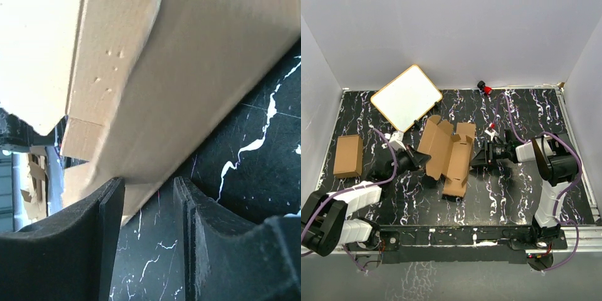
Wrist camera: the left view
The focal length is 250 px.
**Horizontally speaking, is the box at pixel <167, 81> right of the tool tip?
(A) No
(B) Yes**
(B)

